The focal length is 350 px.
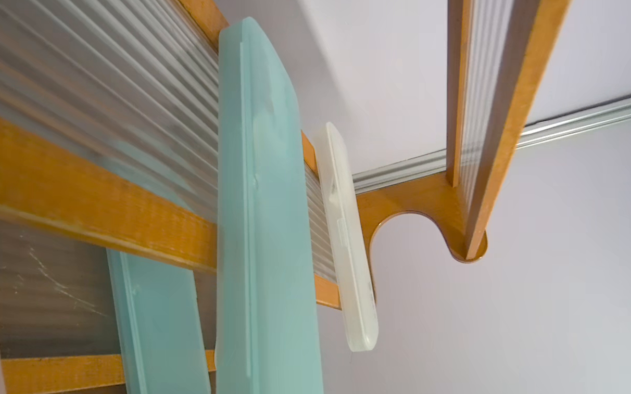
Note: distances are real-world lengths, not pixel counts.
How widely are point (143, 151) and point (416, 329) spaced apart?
651 millimetres

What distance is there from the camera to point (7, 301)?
197 mm

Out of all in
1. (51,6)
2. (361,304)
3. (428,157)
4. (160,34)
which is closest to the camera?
(51,6)

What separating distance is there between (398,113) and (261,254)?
524mm

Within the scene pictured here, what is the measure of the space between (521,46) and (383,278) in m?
0.63

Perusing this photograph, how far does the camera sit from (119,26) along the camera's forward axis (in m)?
0.13

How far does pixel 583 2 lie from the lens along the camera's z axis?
1.493 feet

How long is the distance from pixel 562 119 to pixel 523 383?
0.43m

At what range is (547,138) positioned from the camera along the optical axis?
25.97 inches

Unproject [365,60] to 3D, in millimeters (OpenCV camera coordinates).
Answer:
(67, -171, 507)

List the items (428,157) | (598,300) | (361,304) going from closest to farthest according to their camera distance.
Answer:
1. (361,304)
2. (598,300)
3. (428,157)

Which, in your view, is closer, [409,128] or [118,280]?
[118,280]

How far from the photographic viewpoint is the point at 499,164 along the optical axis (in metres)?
0.20

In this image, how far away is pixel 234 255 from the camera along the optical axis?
0.464 ft

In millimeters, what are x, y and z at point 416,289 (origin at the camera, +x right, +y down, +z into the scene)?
(198, 174, 686)

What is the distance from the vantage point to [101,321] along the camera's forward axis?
9.91 inches

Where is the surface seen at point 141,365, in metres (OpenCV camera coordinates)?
(-0.125, 0.113, 0.237)

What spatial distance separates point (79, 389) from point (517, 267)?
0.67 meters

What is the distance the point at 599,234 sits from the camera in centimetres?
60.8

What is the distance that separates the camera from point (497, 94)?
159 millimetres

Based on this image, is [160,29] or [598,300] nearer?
[160,29]

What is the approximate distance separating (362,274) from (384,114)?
0.34m

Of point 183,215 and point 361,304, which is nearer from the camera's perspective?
point 183,215
